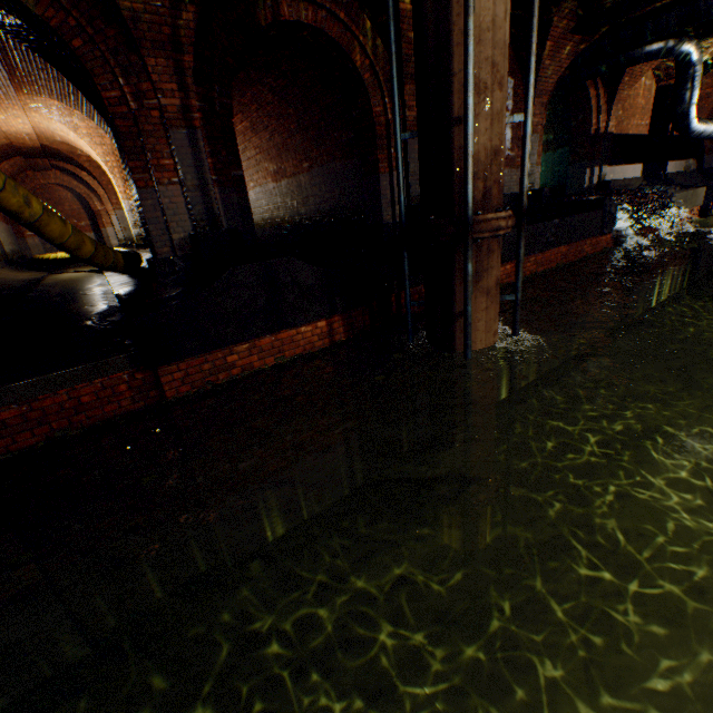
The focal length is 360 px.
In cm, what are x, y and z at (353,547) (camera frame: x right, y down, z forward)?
(-5, 337, 629)

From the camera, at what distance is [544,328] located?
9.80 meters

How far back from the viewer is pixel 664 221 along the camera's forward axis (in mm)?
13078

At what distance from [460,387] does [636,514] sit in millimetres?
4940

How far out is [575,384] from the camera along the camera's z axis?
34.2 ft

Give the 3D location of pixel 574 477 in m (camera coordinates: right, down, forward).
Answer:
(4.71, 2.61, 7.70)

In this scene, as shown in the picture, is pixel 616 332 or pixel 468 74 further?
pixel 616 332

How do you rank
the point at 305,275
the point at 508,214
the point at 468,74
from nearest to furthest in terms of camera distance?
the point at 468,74 → the point at 508,214 → the point at 305,275

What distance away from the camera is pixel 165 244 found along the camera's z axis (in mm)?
6090

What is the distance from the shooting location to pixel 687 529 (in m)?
6.40

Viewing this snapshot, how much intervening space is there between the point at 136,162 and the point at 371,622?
799cm

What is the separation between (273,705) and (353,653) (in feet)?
3.85

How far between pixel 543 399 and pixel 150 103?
10.6 metres

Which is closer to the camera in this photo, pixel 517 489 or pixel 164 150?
pixel 164 150

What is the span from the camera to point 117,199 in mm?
17391

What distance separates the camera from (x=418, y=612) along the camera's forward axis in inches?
217

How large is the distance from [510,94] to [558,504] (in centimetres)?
1069

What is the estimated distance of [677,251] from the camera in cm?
1479

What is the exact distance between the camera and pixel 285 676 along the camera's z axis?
16.0 feet

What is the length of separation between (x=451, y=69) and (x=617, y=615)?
7753mm

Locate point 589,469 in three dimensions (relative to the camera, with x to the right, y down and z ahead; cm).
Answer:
(515, 250, 787)

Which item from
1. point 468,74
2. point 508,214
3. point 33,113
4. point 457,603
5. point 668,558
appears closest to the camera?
point 468,74

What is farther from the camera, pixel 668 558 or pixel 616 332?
pixel 616 332
